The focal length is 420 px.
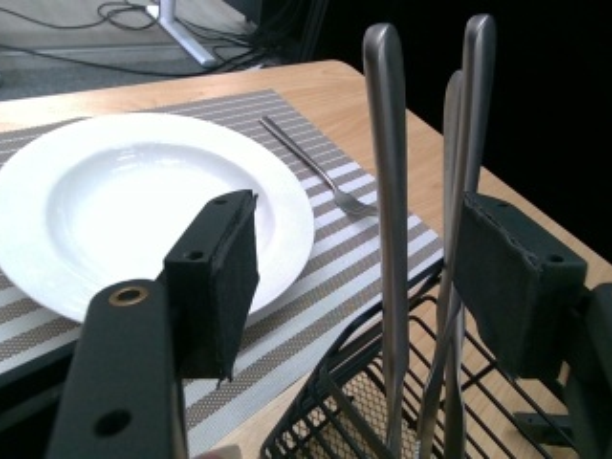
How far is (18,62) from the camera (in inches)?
59.01

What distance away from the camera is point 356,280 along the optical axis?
34.0cm

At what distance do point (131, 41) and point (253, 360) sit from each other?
1.90m

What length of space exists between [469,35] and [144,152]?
287 mm

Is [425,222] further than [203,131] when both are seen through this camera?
Yes

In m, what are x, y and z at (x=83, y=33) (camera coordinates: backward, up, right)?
(-1.744, 0.802, -0.907)

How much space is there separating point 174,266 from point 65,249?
0.23m

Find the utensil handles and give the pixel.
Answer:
(387,173)

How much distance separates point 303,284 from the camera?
1.061ft

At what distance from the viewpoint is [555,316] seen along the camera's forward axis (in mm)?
77

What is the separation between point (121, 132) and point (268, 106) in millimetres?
196

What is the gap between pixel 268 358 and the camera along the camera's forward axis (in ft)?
0.90

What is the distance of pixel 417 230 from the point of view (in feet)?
1.33

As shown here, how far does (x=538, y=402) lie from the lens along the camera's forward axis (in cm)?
30.6

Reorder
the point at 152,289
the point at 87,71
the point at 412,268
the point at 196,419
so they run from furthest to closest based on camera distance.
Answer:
the point at 87,71 > the point at 412,268 > the point at 196,419 > the point at 152,289

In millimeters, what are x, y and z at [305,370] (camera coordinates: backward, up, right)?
(-275, -93, 0)

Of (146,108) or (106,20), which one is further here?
(106,20)

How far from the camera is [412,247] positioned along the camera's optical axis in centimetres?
38.6
